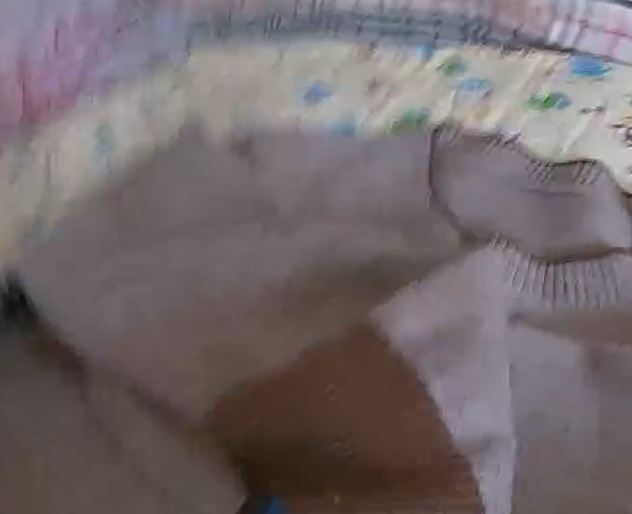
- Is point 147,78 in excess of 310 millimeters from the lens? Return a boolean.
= True
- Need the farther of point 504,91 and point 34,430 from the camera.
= point 504,91
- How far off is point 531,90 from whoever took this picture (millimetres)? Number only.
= 411
